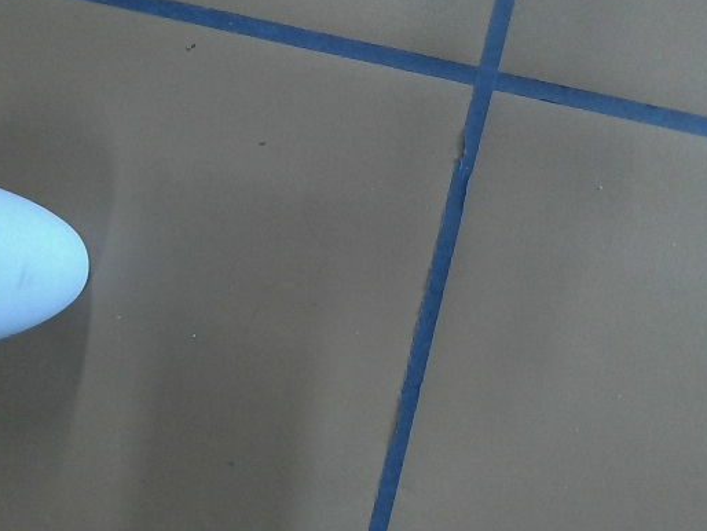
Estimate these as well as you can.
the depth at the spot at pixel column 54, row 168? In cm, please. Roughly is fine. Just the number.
35
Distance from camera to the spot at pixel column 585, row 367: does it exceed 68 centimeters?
No.
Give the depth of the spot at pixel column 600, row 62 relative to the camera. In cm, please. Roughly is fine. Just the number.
34
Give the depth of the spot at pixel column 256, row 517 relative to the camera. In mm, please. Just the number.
347
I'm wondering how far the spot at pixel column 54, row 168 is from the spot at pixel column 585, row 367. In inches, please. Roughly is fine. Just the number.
12
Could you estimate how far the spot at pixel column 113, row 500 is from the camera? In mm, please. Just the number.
351
